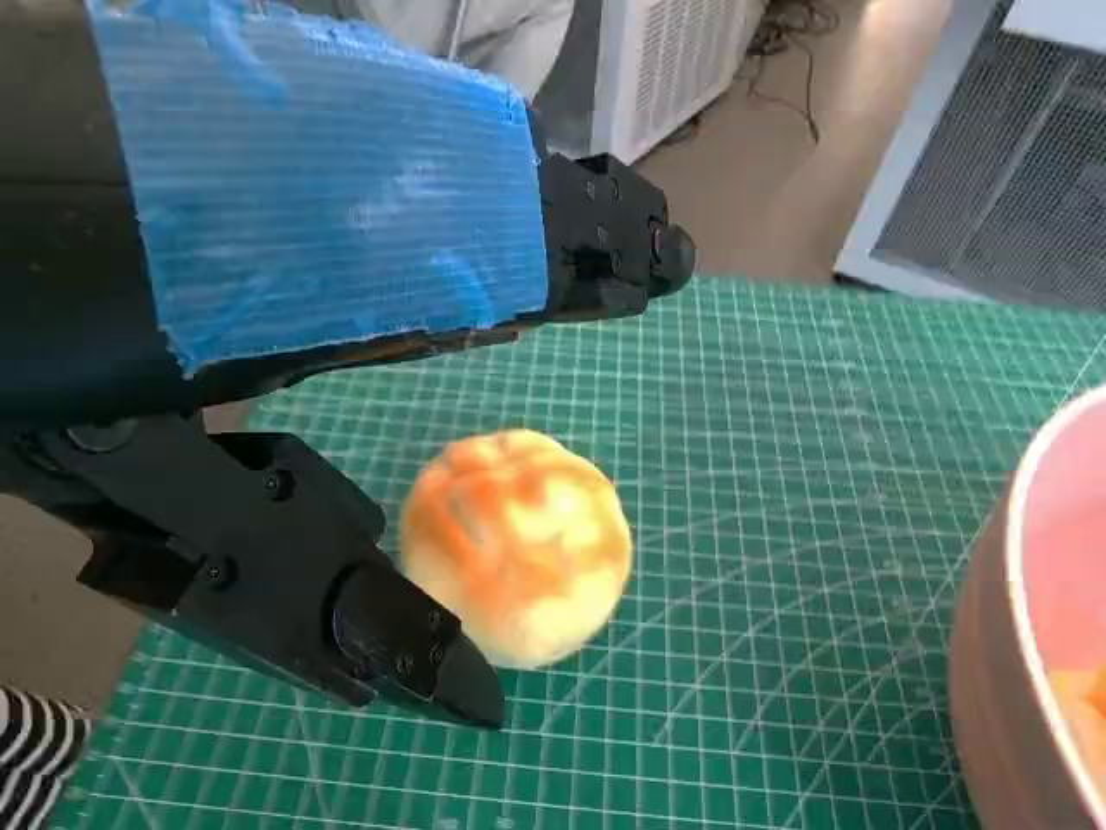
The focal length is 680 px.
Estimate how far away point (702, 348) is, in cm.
31.8
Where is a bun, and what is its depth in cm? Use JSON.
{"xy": [515, 545], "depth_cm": 19.5}
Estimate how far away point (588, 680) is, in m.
0.217
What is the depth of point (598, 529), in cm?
20.4
